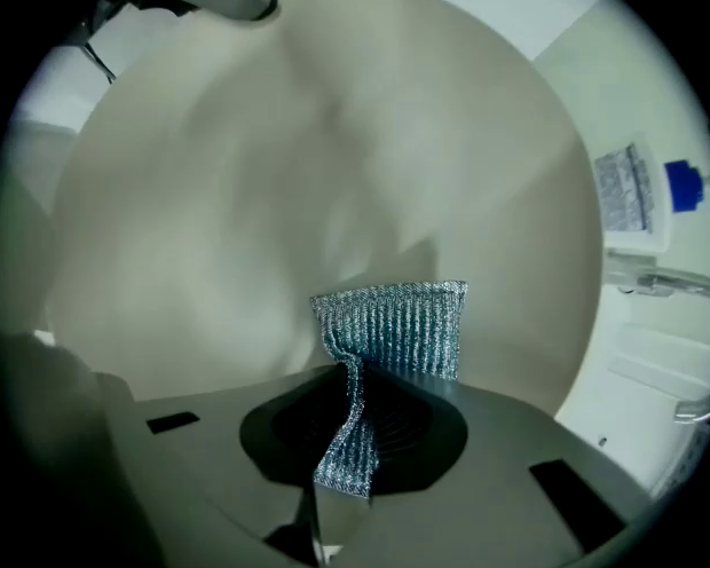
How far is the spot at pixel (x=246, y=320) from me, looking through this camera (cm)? Approx. 10.1 cm.
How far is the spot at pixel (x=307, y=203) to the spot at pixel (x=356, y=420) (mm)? Approx. 140 mm.
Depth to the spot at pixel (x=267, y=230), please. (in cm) Approx. 9.6 cm.
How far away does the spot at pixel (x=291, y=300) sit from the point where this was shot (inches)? Approx. 3.9 in.
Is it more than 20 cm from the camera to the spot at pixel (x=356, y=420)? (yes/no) No.
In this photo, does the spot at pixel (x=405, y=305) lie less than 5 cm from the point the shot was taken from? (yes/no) No.
